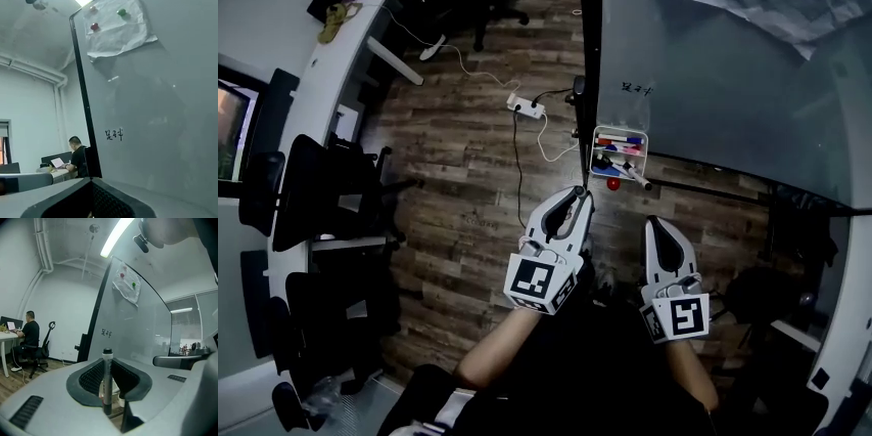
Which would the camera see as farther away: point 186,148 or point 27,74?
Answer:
point 27,74
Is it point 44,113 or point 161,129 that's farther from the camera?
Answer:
point 44,113
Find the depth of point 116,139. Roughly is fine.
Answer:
about 28 centimeters
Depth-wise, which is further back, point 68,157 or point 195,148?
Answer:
point 68,157
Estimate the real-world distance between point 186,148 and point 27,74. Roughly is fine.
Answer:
about 297 centimeters
